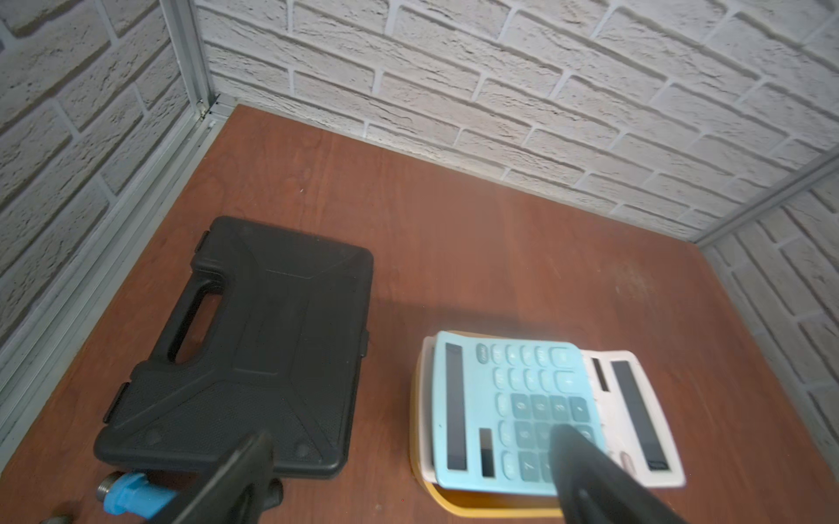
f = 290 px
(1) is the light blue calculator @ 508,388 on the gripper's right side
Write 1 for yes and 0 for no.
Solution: 1
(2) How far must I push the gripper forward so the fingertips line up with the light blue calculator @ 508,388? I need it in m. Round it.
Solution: 0.14 m
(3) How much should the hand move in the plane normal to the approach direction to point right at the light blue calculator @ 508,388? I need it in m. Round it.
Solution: right by 0.09 m, down by 0.13 m
